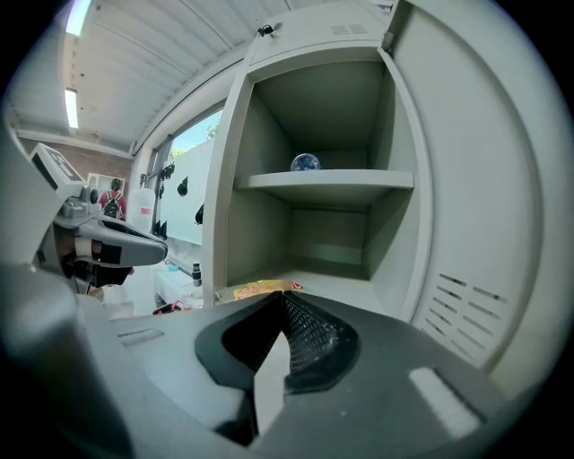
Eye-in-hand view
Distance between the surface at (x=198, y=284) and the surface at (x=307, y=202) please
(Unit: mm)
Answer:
1344
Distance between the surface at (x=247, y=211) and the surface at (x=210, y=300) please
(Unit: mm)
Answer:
185
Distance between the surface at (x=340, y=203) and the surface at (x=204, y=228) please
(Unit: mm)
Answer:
370
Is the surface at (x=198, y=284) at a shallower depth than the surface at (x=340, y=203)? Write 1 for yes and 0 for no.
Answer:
0
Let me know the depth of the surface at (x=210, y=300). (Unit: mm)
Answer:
183
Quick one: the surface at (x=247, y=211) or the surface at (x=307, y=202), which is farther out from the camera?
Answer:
surface at (x=307, y=202)
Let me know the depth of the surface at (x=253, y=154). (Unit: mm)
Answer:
278
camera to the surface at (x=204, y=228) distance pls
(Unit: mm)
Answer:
187
